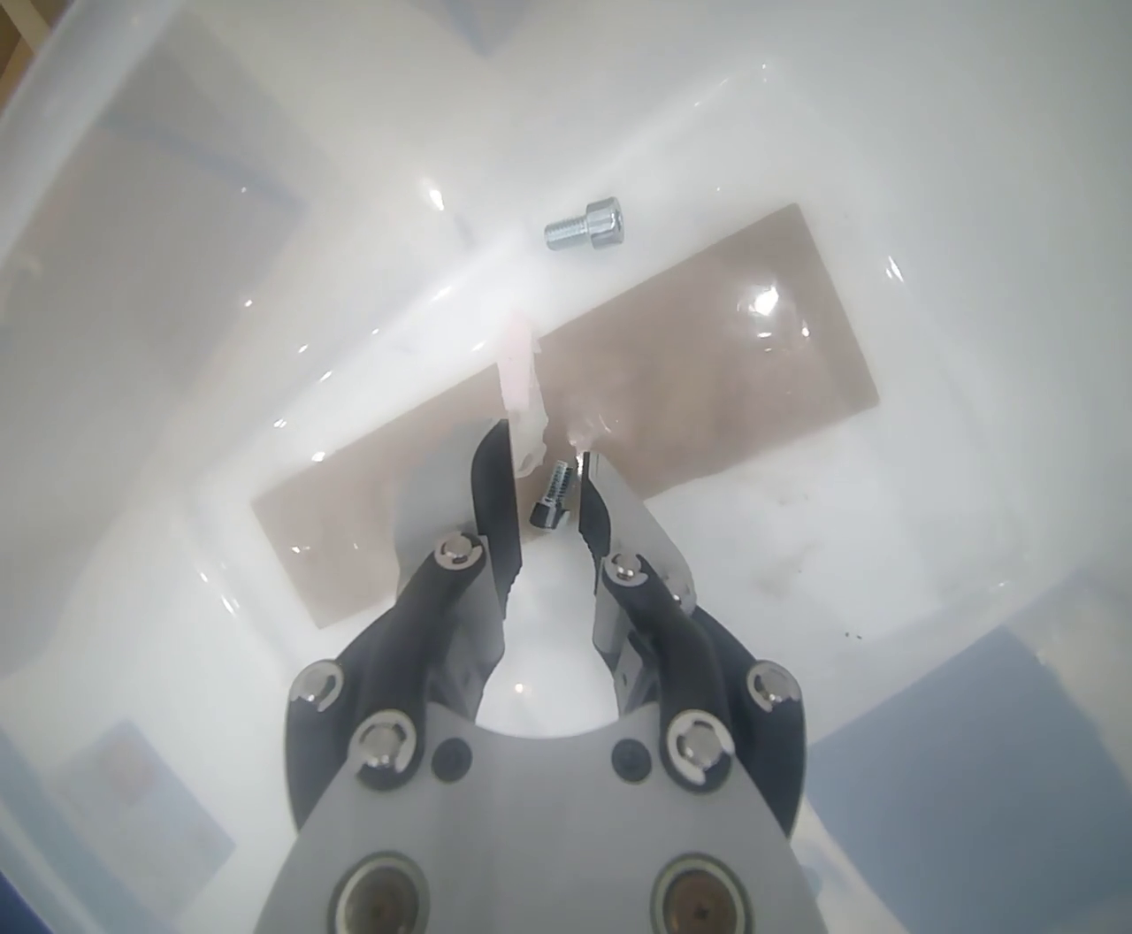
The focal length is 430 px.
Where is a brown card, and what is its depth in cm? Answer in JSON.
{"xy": [723, 353], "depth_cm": 12.5}
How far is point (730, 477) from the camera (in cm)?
13.1
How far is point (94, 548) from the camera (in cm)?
20.3
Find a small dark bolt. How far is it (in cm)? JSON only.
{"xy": [550, 496], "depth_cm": 13.5}
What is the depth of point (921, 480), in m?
0.120
